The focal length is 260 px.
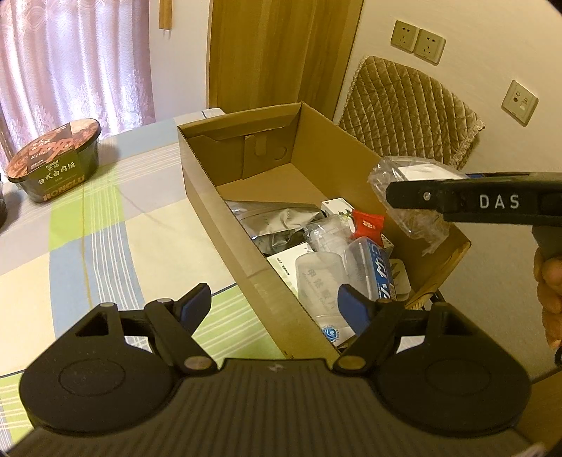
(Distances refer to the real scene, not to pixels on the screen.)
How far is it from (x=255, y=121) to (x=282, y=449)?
1.342 feet

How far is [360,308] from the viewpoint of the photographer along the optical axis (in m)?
0.109

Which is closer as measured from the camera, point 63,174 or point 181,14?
point 63,174

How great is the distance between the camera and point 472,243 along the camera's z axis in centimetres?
67.0

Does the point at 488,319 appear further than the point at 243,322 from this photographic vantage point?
Yes

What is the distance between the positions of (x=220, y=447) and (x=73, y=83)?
1.500m

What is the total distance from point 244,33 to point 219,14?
0.288 ft

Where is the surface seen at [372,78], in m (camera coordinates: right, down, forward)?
(0.282, -0.452, 0.669)

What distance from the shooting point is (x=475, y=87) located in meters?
0.470

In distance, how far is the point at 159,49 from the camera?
2.797 feet

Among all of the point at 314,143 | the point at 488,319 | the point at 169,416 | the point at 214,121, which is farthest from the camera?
the point at 488,319

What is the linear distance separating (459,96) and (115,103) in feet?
4.899

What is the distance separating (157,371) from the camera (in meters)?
0.054

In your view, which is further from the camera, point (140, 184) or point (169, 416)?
point (140, 184)

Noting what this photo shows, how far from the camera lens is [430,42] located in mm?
506

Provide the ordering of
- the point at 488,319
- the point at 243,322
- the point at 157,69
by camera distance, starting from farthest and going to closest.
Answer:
the point at 157,69
the point at 488,319
the point at 243,322

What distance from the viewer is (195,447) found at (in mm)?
35

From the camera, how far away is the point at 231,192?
0.435m

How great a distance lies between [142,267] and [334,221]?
0.261 m

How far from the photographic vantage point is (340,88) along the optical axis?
2.773 ft

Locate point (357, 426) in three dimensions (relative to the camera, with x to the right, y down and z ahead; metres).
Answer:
(0.016, 0.039, 0.040)

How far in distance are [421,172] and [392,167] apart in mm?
23

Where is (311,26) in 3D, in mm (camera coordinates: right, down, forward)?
(93, -575, 592)
